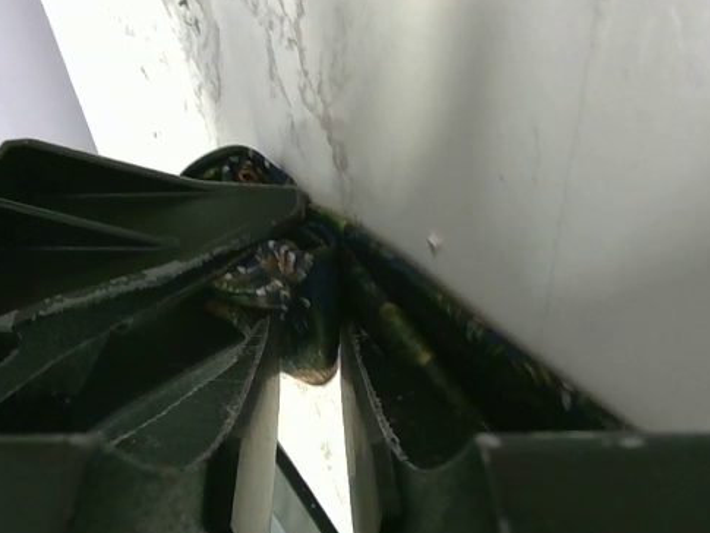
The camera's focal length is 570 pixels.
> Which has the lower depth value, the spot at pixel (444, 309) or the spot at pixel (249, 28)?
Going with the spot at pixel (444, 309).
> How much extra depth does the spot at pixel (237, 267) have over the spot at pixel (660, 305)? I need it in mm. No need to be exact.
68 mm farther.
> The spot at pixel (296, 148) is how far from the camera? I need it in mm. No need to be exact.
It's about 150 mm away.
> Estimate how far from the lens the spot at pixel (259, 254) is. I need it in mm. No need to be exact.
The spot at pixel (259, 254) sits about 142 mm away.
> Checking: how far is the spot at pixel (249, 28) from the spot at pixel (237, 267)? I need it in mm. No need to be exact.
That's roughly 62 mm.
